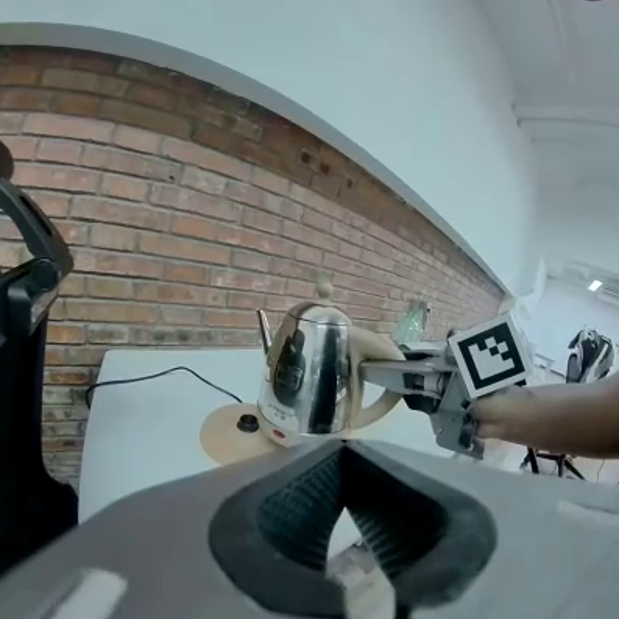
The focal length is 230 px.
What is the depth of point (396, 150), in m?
0.70
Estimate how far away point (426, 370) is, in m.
0.25
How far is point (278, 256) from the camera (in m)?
0.71
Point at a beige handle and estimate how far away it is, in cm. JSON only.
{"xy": [370, 345], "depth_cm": 30.4}
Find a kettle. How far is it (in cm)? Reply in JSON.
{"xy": [314, 385], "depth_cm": 28.0}
